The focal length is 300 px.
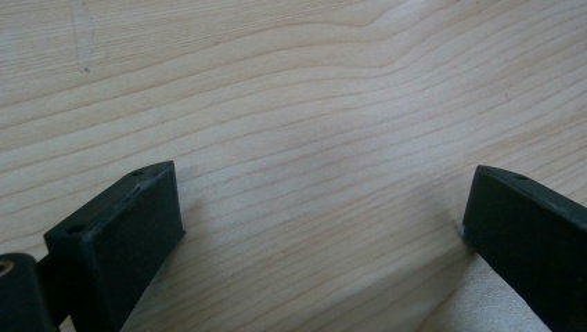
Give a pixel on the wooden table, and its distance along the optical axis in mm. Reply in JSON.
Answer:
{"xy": [291, 83], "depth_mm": 125}

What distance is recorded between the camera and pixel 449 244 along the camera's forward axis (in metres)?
0.098

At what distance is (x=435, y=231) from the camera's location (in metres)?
0.100

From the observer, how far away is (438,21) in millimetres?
141

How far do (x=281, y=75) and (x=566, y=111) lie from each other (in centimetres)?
11.7

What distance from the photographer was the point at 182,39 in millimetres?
135

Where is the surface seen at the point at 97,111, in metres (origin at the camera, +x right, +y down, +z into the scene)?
(-0.078, -0.022, 0.119)

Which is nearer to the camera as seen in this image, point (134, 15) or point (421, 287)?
point (421, 287)

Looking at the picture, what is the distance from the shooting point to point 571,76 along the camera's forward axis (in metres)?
0.128

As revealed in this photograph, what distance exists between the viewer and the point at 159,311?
0.089 meters

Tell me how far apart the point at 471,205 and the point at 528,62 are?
89 millimetres

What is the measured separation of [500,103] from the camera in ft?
0.400

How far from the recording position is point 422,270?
0.095 m

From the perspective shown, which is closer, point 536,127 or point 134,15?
point 536,127

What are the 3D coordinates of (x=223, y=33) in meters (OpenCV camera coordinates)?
(-0.032, -0.060, 0.137)

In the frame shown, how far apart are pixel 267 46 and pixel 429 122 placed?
0.076 m

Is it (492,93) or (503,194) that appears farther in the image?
(492,93)

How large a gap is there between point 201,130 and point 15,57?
92 millimetres
